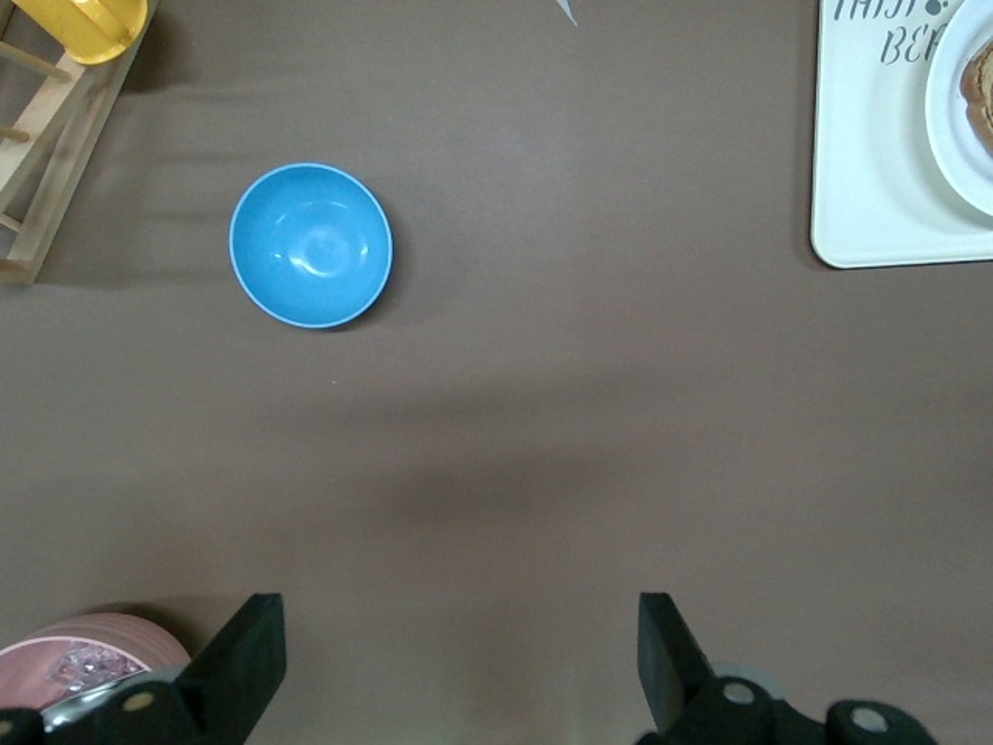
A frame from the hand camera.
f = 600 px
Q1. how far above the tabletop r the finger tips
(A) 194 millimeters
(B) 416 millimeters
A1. B

